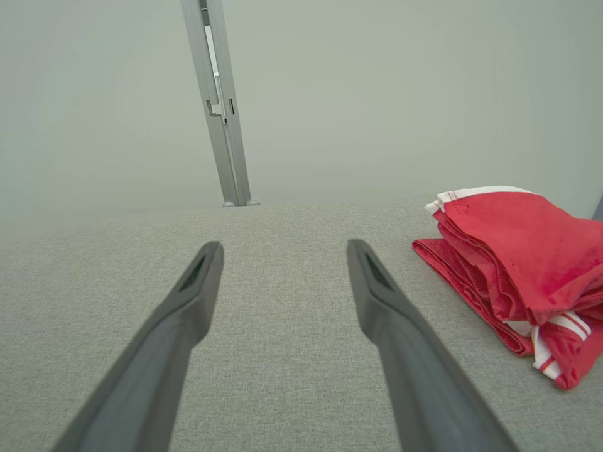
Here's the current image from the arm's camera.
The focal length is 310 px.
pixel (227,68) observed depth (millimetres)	674
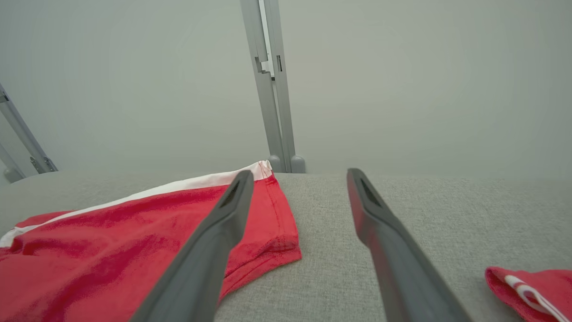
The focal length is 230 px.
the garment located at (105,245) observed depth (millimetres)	211
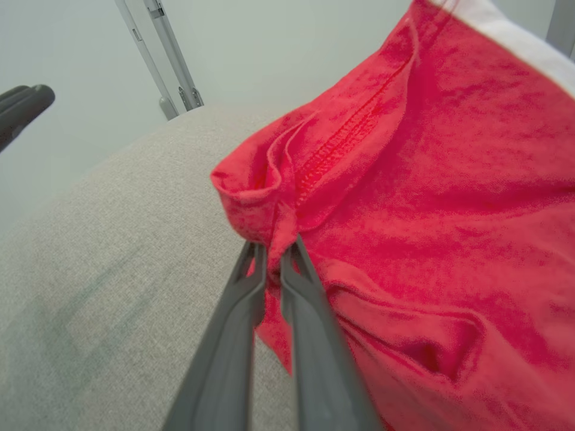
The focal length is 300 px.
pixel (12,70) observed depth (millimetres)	676
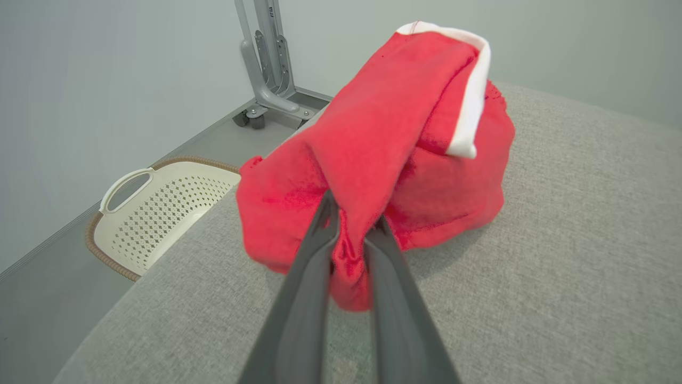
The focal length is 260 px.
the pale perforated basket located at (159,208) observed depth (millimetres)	576
